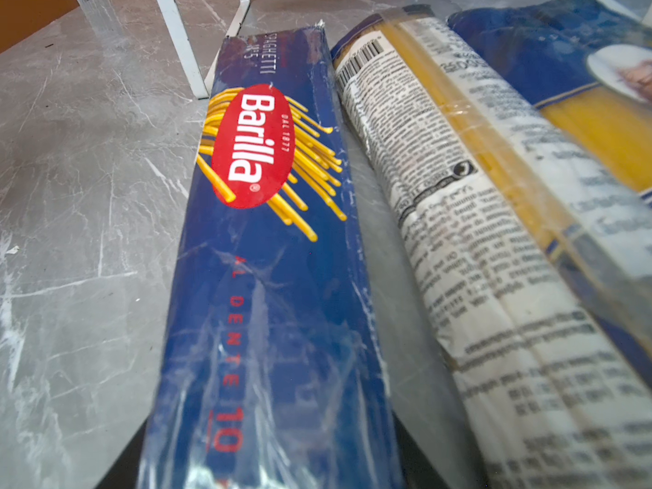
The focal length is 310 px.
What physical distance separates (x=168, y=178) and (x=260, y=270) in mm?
133

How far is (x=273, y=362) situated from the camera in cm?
6.7

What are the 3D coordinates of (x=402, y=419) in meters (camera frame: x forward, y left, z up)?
(0.103, -0.022, -0.050)

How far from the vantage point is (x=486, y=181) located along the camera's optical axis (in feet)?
0.354

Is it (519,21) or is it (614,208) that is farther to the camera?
(519,21)

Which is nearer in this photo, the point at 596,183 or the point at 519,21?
the point at 596,183

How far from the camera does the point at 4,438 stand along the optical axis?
103 mm

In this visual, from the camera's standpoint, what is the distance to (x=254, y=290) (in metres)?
0.077

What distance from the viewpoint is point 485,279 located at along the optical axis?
94mm

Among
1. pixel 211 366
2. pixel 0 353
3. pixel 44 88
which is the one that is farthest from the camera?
pixel 44 88

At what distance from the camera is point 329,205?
0.099 meters

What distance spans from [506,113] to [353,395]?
4.45 inches

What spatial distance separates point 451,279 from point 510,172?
38 millimetres

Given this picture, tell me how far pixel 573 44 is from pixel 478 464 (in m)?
0.170

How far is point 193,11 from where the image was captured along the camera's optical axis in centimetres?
36.0

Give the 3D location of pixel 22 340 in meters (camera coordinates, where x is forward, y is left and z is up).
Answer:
(0.124, 0.138, -0.042)

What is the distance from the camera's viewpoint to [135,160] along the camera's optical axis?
0.191 m

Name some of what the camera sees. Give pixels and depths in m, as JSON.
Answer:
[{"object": "Barilla pack", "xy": [266, 291], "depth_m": 0.078}]
